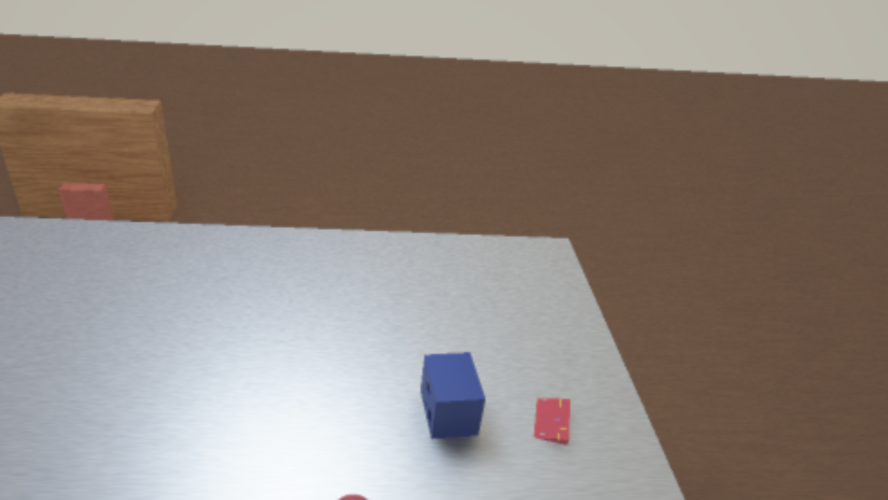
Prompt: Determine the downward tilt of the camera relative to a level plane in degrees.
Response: 33°.

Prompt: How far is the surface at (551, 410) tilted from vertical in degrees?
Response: 75°.

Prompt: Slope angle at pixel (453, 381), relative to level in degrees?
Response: 0°.

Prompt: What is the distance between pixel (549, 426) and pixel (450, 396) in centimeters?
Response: 17.0 cm.

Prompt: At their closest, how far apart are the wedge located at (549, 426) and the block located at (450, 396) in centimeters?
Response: 7.9 cm.

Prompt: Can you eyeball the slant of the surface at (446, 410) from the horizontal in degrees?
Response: 89°.

